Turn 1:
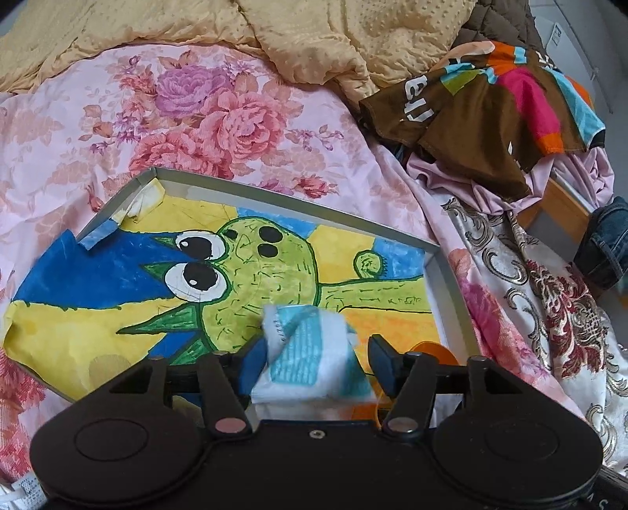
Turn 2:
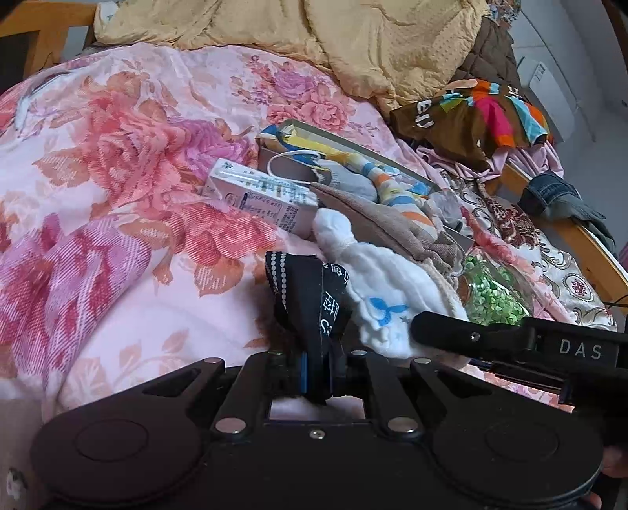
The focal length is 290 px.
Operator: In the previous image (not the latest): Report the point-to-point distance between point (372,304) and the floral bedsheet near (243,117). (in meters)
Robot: It's about 0.343 m.
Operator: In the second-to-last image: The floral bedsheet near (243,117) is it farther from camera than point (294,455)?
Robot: Yes
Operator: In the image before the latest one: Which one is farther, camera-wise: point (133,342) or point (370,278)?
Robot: That's point (370,278).
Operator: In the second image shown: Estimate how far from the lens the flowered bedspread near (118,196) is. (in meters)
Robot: Maybe 0.184 m.
